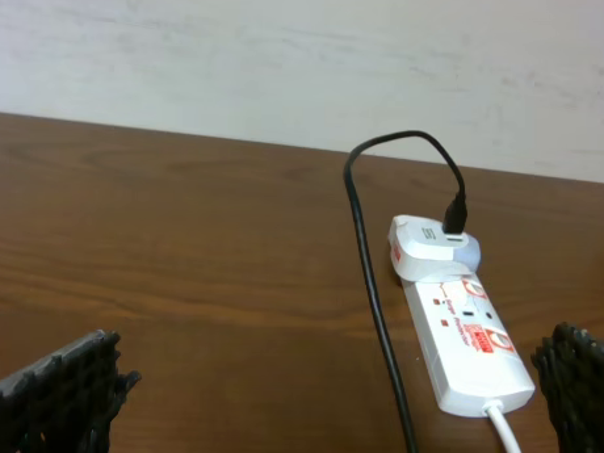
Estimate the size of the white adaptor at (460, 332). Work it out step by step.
Real size ~ 16.5 cm
Endpoints: (415, 217), (496, 421)
Apparent size = sqrt((496 - 415)**2 + (421 - 217)**2) = 219 px
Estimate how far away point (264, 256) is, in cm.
38.6
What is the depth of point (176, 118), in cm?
58.3
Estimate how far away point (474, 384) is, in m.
0.27
